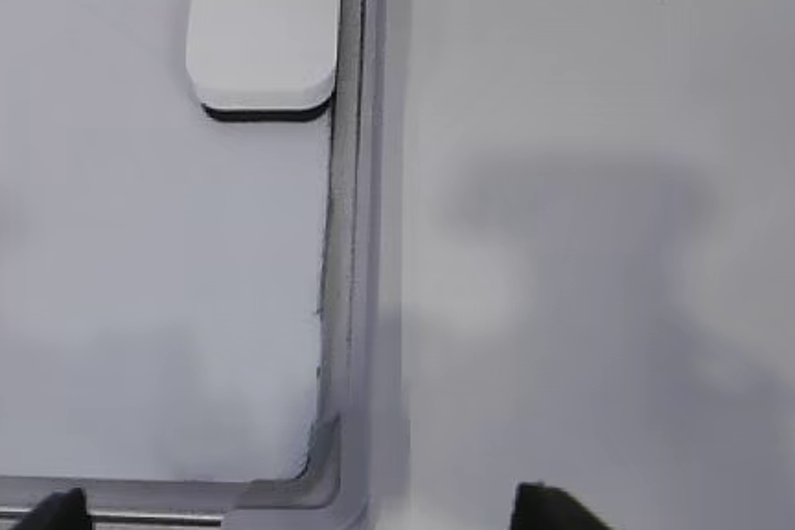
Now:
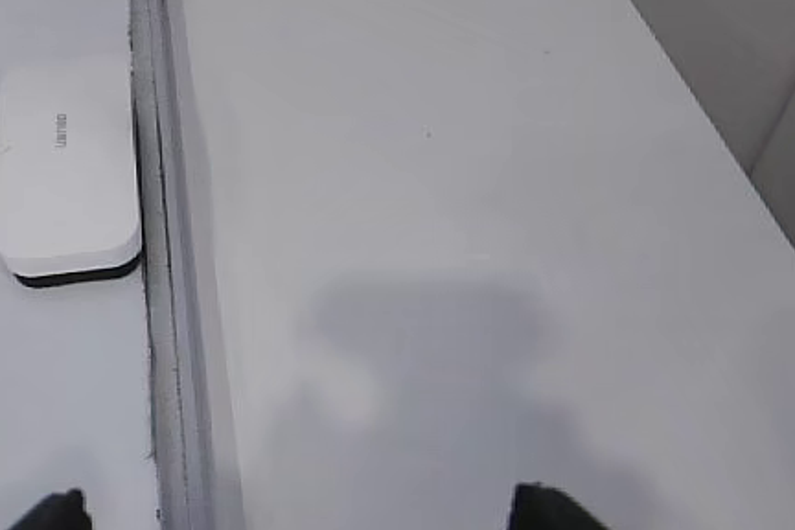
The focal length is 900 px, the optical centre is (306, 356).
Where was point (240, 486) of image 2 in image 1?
[402, 356]
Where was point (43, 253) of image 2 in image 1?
[234, 86]
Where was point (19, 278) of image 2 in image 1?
[207, 110]
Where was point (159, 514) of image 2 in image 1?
[319, 371]
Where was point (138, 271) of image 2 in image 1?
[327, 116]
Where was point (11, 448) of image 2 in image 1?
[183, 282]
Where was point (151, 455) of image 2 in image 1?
[318, 312]
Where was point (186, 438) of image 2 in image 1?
[354, 300]
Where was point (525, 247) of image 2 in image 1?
[756, 140]
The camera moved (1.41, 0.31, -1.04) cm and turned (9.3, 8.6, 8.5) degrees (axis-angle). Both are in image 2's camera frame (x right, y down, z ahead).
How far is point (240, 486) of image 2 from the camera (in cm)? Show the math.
Same point in image 1: (402, 356)
Lens distortion: small
Corrected for the turn = (402, 356) rotated by (-9.3, -8.6, -8.5) degrees = (277, 498)
Shift in x = 277 − 240 = 37 px
Pixels from centre = 277 − 306 = -29 px
Depth = (focal length × move right − pixels from centre × move ahead) ÷ shift = (900 × 1.41 − (-29) × (-1.04)) ÷ 37 = (1269 − 30.16) ÷ 37 = 1238.84 ÷ 37 = 33.5 cm
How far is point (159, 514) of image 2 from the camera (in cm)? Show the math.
Same point in image 1: (319, 371)
Lens distortion: small
Corrected for the turn = (319, 371) rotated by (-9.3, -8.6, -8.5) degrees = (196, 527)
Shift in x = 196 − 159 = 37 px
Pixels from centre = 196 − 306 = -110 px
Depth = (focal length × move right − pixels from centre × move ahead) ÷ shift = (900 × 1.41 − (-110) × (-1.04)) ÷ 37 = (1269 − 114.4) ÷ 37 = 1154.6 ÷ 37 = 31.2 cm
